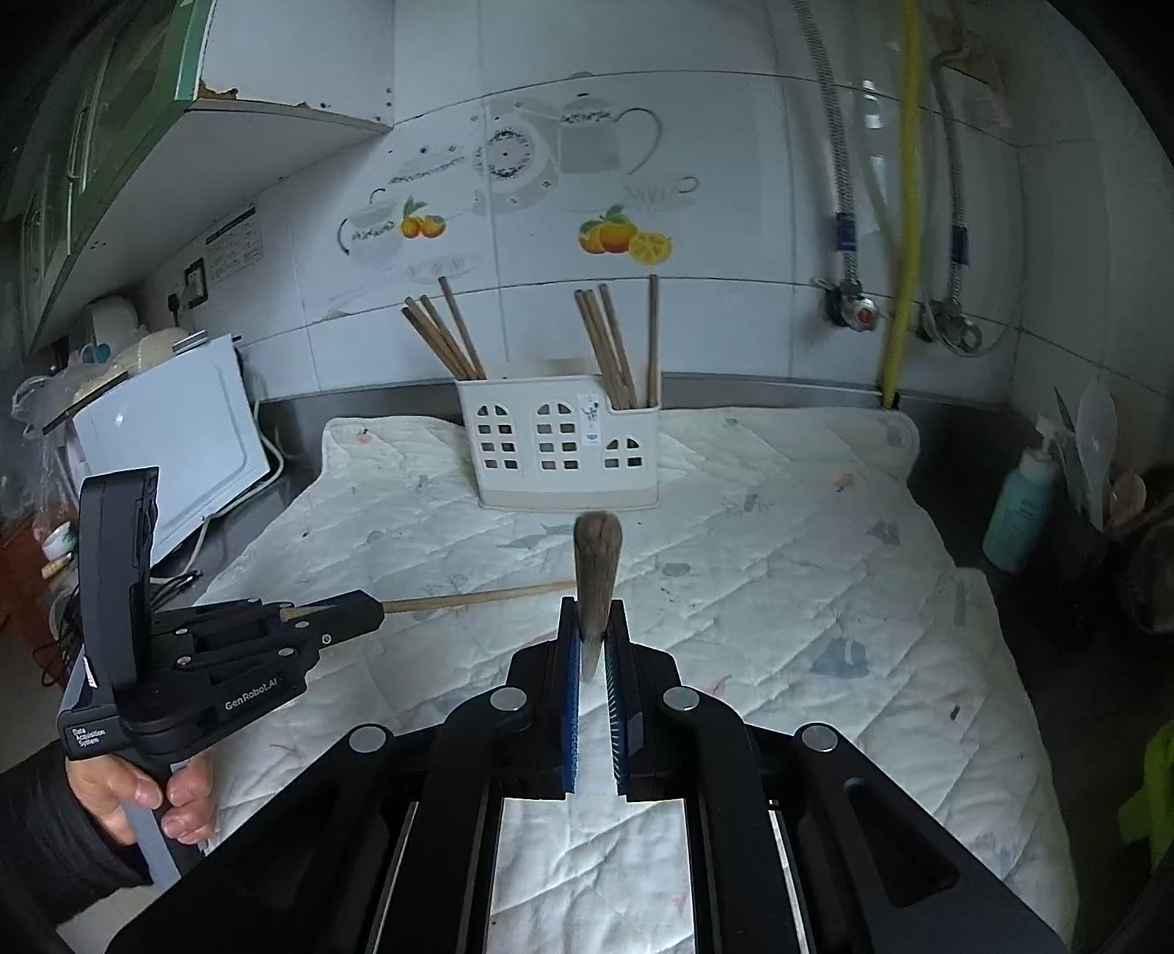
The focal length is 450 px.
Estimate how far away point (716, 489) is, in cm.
48.0
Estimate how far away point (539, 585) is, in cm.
36.7
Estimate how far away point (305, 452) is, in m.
0.66
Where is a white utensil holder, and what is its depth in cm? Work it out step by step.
Pixel: (548, 442)
Endpoints: (470, 447), (658, 439)
Apparent span = √((658 - 470)² + (447 - 439)²) = 188 px
Real span ≈ 18.8 cm
Distance from the camera = focal length · real span / apparent span = 450 · 18.8 / 188 = 45.0 cm
